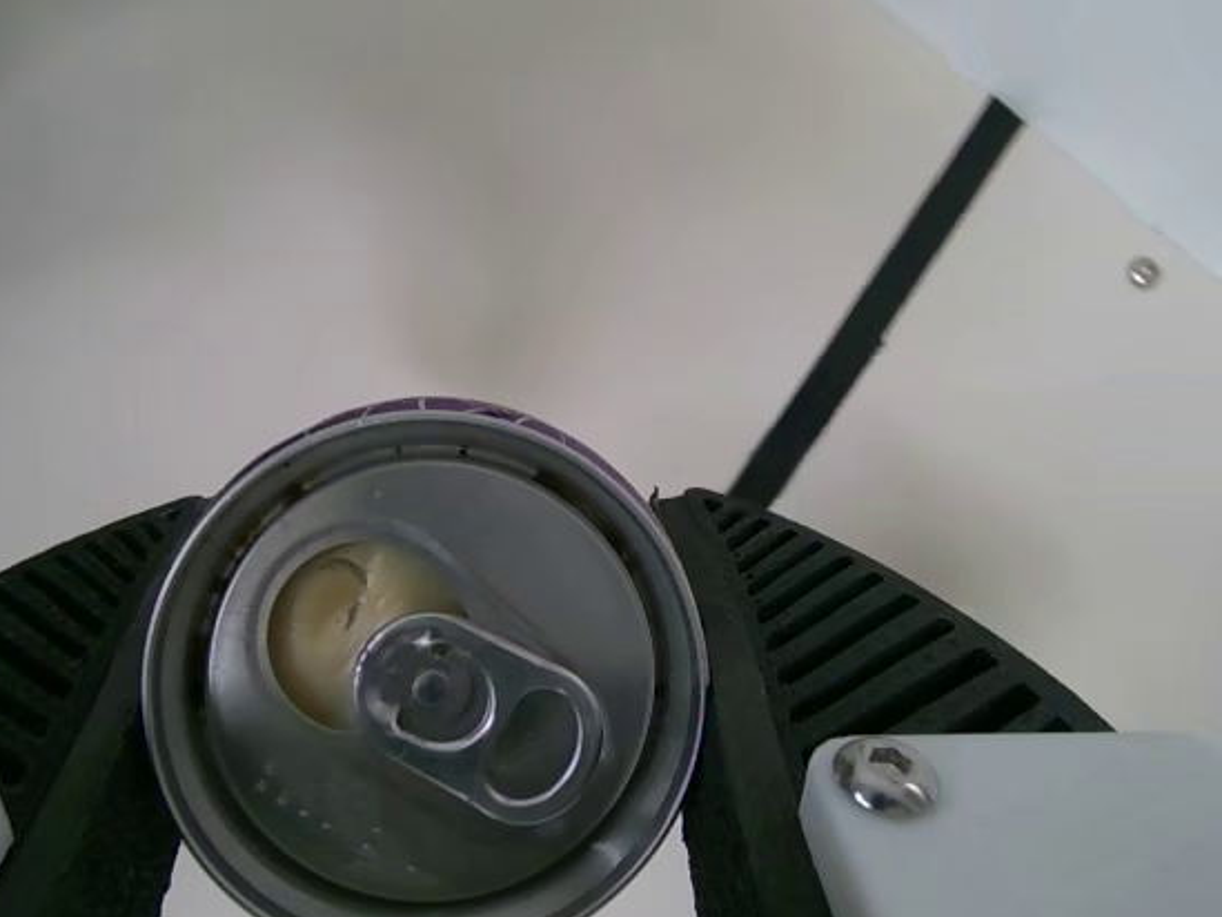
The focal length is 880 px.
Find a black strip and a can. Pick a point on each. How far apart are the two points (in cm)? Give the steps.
Black strip: at (962, 179), depth ~ 36.1 cm
Can: at (428, 668), depth ~ 8.5 cm
Gap across the image ~ 23.9 cm
Depth gap = 36.1 - 8.5 = 27.6 cm
Total distance = sqrt(gap across the image**2 + depth gap**2) = sqrt(23.9**2 + 27.6**2) = 36.5 cm
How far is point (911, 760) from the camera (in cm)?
6.6
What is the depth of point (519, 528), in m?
0.090
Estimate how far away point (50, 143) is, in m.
0.321
